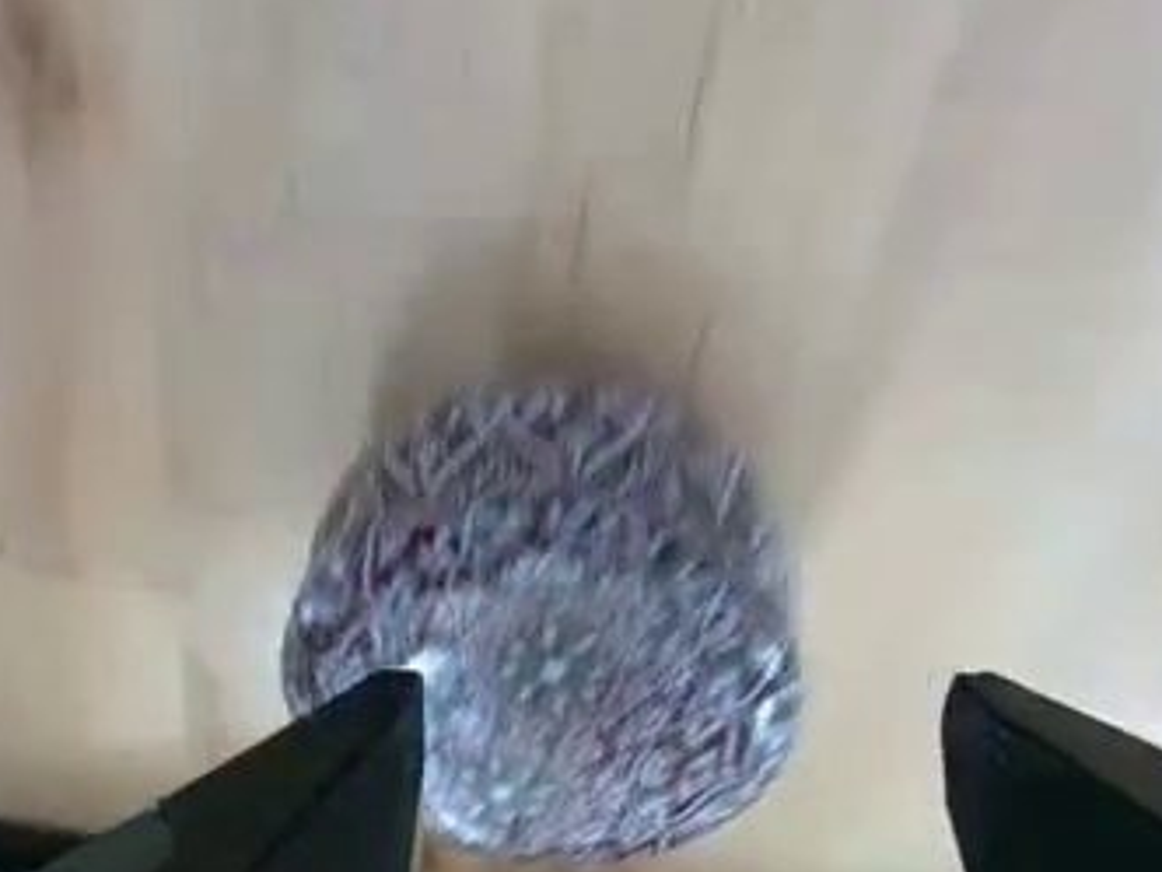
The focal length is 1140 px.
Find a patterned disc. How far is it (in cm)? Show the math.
Pixel: (547, 551)
Endpoints: (288, 623), (789, 623)
Size in pixels = 789 - 288 = 501 px
Real size ~ 6.2 cm
Depth = focal length * real size / size in pixels = 1140 * 6.2 / 501 = 14.1 cm
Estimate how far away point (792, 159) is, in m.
0.133
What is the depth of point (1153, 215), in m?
0.133
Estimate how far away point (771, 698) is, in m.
0.139
